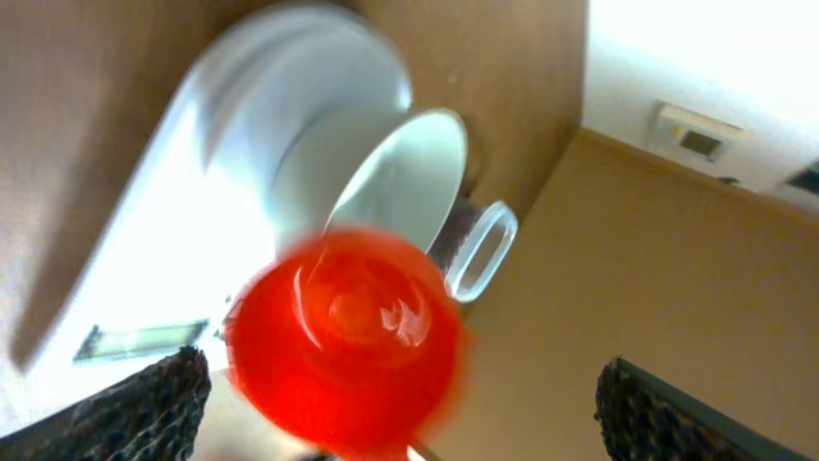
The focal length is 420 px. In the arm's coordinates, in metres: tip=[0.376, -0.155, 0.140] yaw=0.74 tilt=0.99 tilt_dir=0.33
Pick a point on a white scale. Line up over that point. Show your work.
White scale: pixel (300, 63)
Spot straight below the gripper: (85, 149)
Offset right in the image ≈ 0.078 m
Offset up in the image ≈ 0.017 m
Image right, in the arm's axes = (cos(yaw), sin(yaw)) = (cos(0.74), sin(0.74)) = (0.738, 0.674)
Image up, in the arm's axes = (-sin(yaw), cos(yaw)) = (-0.674, 0.738)
Move = offset right · image right + offset up · image up = 0.078 · (0.738, 0.674) + 0.017 · (-0.674, 0.738) = (0.046, 0.065) m
Goal = tip + move = (0.376, -0.155) + (0.046, 0.065) = (0.422, -0.090) m
Distance to move = √(0.046² + 0.065²) = 0.080 m
Lined up before moving (within 0.02 m)? 0.080 ≥ 0.02, so no
